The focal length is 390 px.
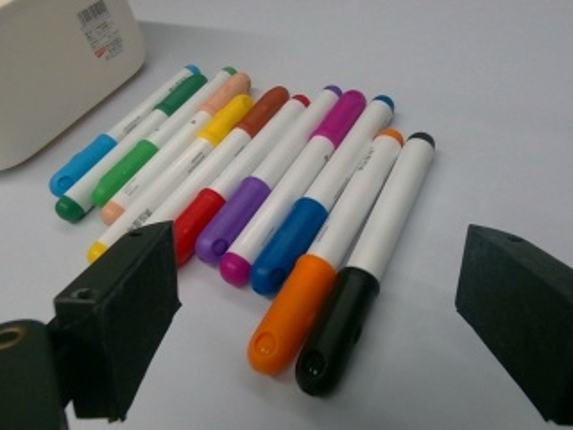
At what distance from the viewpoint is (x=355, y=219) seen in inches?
6.90

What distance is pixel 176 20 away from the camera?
38.8 centimetres

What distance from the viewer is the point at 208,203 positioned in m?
0.193

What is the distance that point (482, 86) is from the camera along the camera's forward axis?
237 millimetres

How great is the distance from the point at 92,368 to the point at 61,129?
25.8cm

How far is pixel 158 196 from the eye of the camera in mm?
205

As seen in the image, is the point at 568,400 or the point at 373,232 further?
the point at 373,232

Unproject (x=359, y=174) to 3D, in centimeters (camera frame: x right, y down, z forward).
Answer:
(3.5, -1.9, 19.0)

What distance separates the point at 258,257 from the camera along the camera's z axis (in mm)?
170

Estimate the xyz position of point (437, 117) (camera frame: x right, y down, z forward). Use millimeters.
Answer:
(88, -57, 227)

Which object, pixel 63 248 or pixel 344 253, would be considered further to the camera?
pixel 63 248

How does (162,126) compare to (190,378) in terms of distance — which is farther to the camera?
(162,126)

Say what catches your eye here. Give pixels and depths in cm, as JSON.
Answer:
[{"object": "markers", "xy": [258, 180], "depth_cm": 19.6}]

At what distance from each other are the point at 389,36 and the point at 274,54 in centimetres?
8.8

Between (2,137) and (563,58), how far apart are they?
0.355 metres

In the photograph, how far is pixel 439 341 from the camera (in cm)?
14.5

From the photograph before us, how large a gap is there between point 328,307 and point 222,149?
11.5 cm

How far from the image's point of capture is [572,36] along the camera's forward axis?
0.256 m
